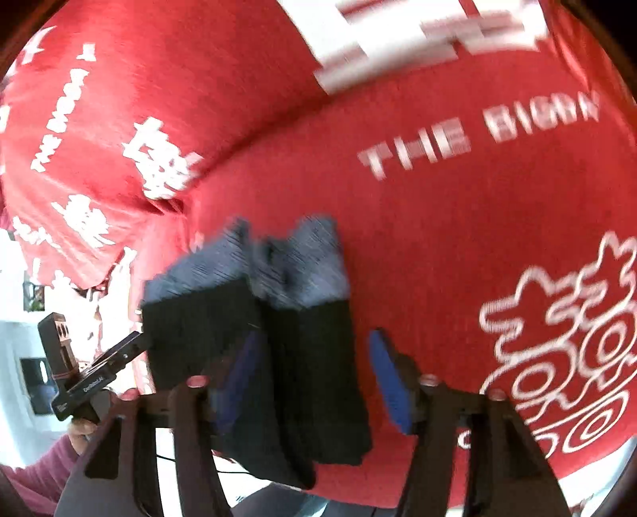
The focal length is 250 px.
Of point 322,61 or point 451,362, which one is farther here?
point 322,61

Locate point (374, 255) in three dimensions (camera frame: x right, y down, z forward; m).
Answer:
(0.045, -0.010, 0.177)

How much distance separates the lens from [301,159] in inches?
9.30

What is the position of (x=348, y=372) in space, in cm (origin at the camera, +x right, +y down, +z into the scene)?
(2.0, 6.0, 13.2)

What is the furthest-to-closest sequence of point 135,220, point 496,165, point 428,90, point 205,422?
point 135,220, point 428,90, point 496,165, point 205,422

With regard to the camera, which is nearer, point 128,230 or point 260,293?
point 260,293

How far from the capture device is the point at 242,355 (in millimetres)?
94

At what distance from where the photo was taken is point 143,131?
9.37 inches

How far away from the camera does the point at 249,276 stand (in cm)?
14.3

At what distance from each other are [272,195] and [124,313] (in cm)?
54.6

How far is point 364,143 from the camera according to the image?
0.645ft

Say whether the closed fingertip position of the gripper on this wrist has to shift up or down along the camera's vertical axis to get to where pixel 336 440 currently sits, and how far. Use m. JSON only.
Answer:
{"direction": "down", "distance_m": 0.066}

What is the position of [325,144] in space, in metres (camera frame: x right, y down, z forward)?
(0.012, -0.124, 0.221)

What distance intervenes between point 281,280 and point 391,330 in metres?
0.083

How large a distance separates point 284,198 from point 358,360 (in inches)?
6.63

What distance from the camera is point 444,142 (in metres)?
0.156

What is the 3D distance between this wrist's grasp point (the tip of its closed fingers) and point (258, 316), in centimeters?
3.7

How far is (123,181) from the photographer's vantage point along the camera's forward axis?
321mm

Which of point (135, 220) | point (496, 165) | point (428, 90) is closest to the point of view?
point (496, 165)

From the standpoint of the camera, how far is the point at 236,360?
0.296 feet

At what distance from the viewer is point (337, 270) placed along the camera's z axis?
0.147 metres

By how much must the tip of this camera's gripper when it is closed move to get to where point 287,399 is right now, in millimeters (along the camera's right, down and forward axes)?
(-17, 44, 6)

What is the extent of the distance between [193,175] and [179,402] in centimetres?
32.4

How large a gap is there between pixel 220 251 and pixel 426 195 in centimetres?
15.2

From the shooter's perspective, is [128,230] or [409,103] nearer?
[409,103]

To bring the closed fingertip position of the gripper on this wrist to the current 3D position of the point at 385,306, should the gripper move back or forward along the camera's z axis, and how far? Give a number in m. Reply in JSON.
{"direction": "forward", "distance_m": 0.038}

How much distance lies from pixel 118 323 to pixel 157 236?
1.072 ft
